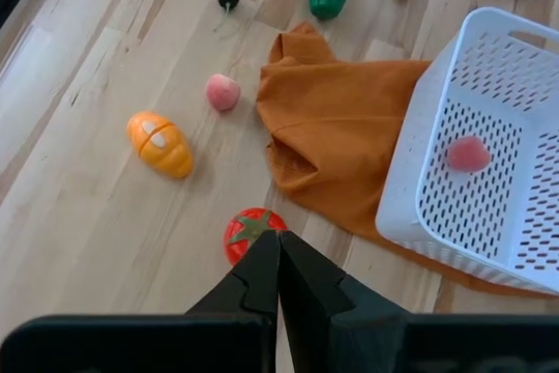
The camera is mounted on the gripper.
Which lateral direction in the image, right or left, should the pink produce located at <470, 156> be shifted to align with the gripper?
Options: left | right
left
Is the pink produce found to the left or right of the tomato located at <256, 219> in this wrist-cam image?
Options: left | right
right
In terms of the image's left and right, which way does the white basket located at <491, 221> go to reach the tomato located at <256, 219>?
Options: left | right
left
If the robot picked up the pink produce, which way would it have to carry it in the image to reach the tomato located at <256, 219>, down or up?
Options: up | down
down
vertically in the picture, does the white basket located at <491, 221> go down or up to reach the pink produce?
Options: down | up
up
